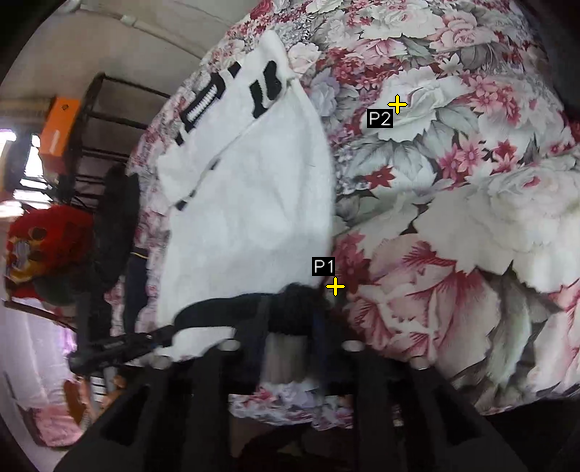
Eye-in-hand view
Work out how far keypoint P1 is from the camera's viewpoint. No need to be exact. 12 centimeters
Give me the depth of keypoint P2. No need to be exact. 14 centimeters
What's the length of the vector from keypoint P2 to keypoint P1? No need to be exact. 15 centimeters
